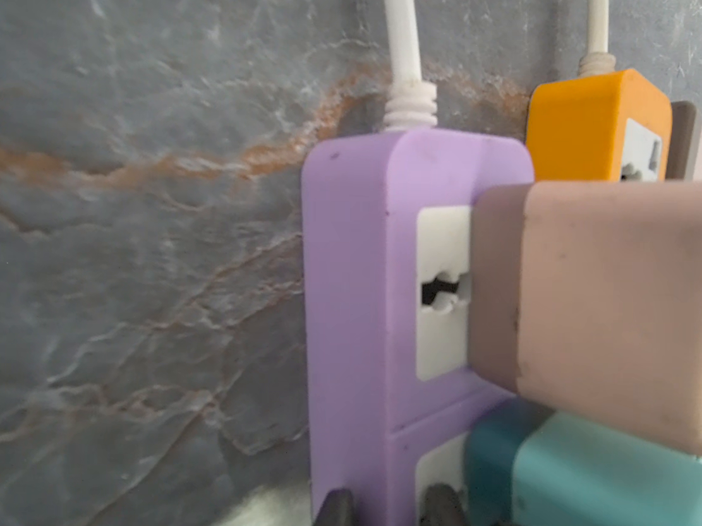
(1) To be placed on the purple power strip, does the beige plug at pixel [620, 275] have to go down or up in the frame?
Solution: down
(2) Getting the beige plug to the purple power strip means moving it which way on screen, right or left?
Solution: left
